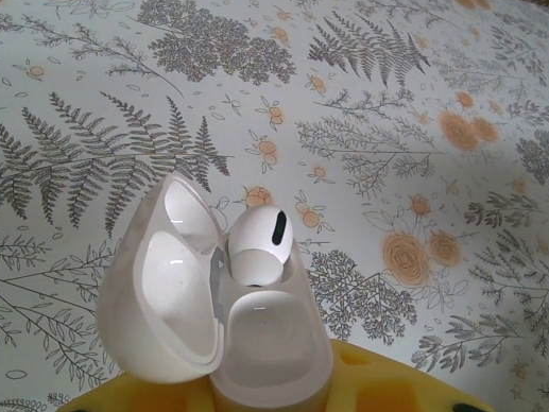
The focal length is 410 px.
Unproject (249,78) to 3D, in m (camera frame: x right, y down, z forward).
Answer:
(-0.020, -0.101, 0.327)

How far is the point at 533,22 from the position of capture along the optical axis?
62.0 cm

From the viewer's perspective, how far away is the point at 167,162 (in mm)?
261

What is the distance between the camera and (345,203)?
11.97 inches

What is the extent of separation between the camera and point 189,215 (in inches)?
3.80

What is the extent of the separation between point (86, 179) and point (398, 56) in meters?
0.336

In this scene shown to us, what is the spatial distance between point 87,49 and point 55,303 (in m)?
0.176

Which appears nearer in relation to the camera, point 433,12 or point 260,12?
point 260,12

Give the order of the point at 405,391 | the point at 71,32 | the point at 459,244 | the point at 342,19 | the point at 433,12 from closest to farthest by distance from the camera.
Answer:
the point at 405,391 → the point at 71,32 → the point at 459,244 → the point at 342,19 → the point at 433,12

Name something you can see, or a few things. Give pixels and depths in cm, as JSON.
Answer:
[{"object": "open white pill-shaped charging case", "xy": [264, 347], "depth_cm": 7.2}]

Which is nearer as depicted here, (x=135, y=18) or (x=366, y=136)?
(x=135, y=18)

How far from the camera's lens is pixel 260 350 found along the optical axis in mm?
71

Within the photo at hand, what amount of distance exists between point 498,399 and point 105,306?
11.76 inches

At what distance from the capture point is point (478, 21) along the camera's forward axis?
546 millimetres

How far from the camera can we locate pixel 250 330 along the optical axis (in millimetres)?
75

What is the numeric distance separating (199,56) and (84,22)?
0.273ft

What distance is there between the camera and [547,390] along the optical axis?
295 mm

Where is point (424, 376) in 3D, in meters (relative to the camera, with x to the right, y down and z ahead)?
(0.025, 0.029, 0.070)
